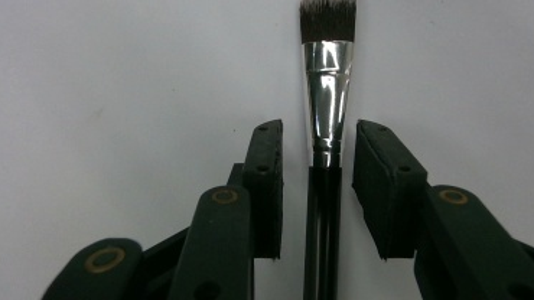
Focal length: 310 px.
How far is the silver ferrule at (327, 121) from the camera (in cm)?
9.2
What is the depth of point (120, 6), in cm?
12.3
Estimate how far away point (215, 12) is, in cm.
12.2
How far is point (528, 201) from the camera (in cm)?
11.5
